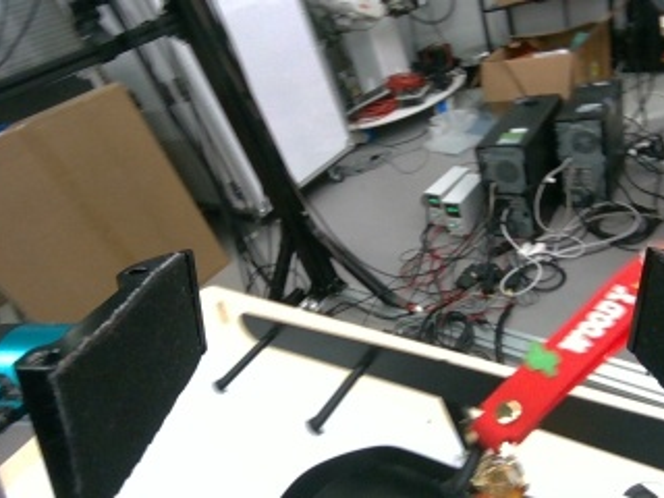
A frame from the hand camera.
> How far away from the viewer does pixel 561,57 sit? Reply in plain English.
Pixel 561,57 lies at roughly 1.92 m from the camera.
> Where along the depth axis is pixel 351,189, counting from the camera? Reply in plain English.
The depth at pixel 351,189 is 2.31 m.
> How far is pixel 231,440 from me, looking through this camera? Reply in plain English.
Pixel 231,440 sits 0.44 m from the camera.
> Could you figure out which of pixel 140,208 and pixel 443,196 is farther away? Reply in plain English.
Measured from the camera, the farther of pixel 140,208 and pixel 443,196 is pixel 140,208.
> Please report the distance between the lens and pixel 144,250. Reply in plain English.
The estimated depth of pixel 144,250 from the camera is 1.92 m.
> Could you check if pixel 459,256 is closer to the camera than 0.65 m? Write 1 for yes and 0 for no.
0
